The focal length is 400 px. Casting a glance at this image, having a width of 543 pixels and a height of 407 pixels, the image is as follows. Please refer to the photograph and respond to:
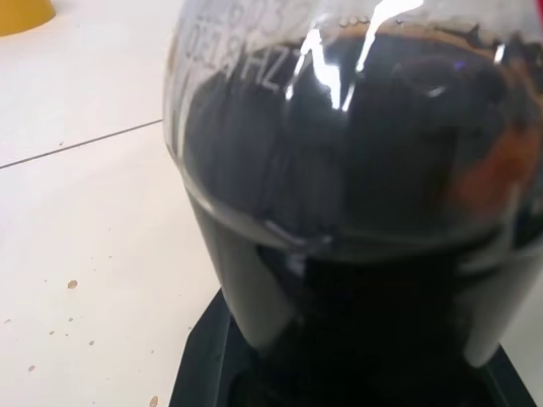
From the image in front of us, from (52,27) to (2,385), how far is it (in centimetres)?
38.4

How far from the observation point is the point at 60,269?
17.0 cm

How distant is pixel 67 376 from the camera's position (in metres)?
0.134

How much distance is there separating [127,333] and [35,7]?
1.280ft

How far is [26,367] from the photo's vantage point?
0.138 meters

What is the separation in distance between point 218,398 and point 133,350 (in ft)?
0.306

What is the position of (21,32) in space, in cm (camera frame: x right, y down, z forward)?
(-24.7, -17.0, 40.7)

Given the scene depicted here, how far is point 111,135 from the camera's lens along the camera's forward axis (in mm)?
245

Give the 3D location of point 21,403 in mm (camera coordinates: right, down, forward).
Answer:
(-79, 64, 129)

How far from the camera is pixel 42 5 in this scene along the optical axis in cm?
40.6

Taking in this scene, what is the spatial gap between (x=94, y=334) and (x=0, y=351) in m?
0.033

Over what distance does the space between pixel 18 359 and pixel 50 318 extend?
0.055 feet

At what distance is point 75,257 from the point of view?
6.87 inches

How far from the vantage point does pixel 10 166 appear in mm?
232

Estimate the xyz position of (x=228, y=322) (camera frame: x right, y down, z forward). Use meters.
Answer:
(-0.007, 0.020, 0.067)

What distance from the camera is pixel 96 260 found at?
171 mm

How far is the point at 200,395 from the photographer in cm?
6.0

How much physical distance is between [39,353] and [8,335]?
17mm

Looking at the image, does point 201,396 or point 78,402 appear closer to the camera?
point 201,396
